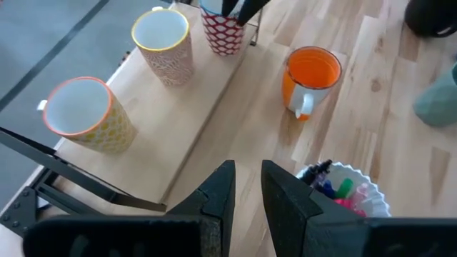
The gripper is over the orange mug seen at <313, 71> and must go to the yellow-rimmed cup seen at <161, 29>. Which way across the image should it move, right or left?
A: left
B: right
A
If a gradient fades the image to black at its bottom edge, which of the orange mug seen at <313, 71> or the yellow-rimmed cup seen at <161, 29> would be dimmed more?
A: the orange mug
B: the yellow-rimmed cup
A
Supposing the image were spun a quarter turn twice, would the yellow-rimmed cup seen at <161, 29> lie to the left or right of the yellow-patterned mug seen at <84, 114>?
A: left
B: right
A
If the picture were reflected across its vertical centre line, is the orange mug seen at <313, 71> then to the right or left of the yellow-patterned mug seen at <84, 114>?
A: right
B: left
B
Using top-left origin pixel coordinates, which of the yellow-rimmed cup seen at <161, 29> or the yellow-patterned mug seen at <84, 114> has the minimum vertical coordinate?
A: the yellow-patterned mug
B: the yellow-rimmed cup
B
